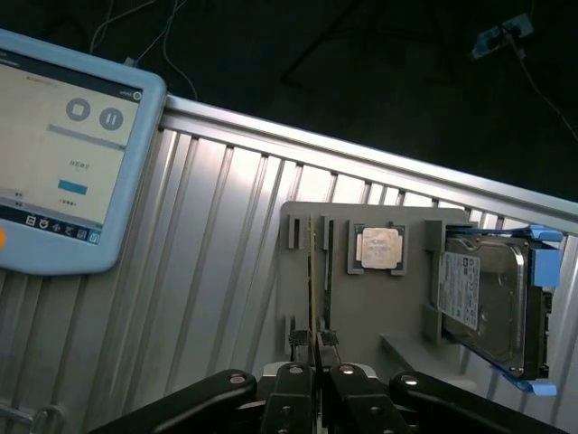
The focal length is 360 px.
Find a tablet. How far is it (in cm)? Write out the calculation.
Location: (64, 154)
Edge pixels: (83, 53), (83, 273)
Span in pixels = 273 − 53 = 220 px
Actual span ≈ 22.2 cm
Distance from the camera = focal length × actual span ÷ span in pixels = 360 × 22.2 ÷ 220 = 36.3 cm
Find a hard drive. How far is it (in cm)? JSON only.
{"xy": [484, 298], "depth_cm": 28.8}
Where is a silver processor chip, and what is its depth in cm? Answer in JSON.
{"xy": [378, 247], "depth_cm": 37.9}
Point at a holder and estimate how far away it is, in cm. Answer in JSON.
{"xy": [360, 307], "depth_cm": 39.1}
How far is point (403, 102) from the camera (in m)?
1.242
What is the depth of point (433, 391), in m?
0.094
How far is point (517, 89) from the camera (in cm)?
126.4
